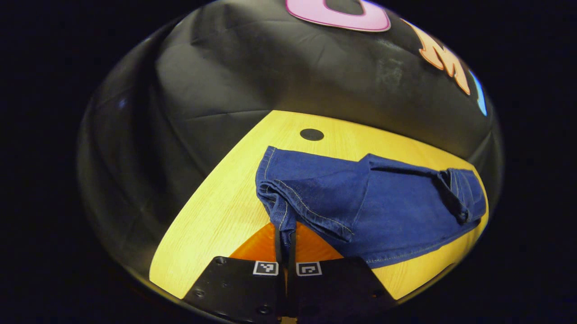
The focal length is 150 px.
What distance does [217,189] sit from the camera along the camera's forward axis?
0.646ft

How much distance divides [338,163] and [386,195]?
0.104m

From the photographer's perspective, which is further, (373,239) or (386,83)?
(386,83)

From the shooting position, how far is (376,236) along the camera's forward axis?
13.0cm

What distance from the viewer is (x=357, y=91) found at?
31.3 centimetres

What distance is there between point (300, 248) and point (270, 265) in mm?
33

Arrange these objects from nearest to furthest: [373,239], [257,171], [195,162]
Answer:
[373,239], [257,171], [195,162]

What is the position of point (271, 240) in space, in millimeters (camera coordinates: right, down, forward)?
(-13, 68, 99)

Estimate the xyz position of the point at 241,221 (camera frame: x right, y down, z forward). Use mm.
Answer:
(-58, 80, 161)

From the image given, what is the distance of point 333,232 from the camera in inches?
5.39

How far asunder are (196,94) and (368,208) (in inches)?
21.43

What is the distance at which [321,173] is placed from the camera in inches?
8.50

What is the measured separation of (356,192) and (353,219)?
0.049 metres

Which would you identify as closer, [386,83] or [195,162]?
[386,83]

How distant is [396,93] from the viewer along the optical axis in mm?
271

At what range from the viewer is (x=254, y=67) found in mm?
307

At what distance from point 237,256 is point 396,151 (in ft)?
1.338

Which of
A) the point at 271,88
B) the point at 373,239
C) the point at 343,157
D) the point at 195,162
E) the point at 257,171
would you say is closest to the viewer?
the point at 373,239

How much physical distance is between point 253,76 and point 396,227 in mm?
492

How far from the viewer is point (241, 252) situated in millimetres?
79

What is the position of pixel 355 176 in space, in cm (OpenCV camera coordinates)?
(10.5, 2.1, 20.7)

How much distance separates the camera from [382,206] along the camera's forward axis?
16.5cm

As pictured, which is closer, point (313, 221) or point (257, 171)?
point (313, 221)
